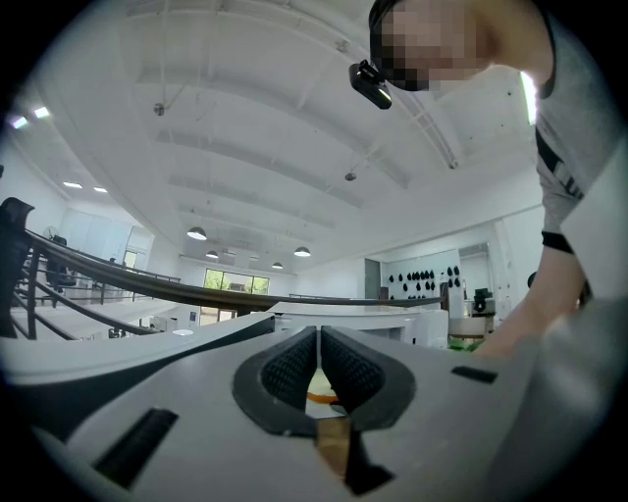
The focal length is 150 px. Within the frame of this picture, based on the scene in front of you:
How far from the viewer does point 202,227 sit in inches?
206.90

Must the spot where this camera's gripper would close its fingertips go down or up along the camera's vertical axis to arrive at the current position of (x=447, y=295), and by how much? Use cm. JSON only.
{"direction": "down", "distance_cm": 73.9}

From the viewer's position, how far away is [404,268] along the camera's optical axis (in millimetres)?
4700

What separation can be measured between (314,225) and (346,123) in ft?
12.552

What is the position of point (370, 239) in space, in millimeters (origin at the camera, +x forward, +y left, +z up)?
(3947, -1512, 322)

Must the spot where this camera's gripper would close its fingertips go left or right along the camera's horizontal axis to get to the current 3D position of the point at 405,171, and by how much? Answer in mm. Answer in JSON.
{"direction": "right", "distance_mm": 1993}

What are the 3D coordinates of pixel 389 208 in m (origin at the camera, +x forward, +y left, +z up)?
(3.495, -1.881, 1.108)

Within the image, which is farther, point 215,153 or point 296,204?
point 296,204

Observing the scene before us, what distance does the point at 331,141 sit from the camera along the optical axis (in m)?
2.403

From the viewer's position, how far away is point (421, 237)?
2.720 m

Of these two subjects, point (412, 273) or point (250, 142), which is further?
point (412, 273)

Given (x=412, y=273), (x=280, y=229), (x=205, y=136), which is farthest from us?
(x=280, y=229)

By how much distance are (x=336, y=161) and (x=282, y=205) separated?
2384 millimetres

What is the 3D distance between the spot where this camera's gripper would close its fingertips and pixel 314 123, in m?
2.766

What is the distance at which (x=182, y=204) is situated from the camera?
164.31 inches

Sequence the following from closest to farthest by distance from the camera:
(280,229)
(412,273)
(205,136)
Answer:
1. (205,136)
2. (412,273)
3. (280,229)

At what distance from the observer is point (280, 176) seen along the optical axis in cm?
341.5

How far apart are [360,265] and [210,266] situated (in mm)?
6289

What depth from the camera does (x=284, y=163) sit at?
3.043 m

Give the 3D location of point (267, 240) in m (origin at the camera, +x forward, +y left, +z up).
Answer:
(6.789, 2.298, 0.503)

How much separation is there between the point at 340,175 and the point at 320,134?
1177 millimetres

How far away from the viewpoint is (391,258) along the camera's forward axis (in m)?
5.085

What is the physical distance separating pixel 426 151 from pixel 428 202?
105.3cm

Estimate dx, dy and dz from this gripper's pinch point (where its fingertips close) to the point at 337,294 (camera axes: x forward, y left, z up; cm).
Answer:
(495.9, -73.9, -148.4)

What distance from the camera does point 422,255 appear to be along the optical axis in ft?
13.994

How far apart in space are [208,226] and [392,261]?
7.477 m

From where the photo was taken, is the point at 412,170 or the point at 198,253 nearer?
the point at 412,170
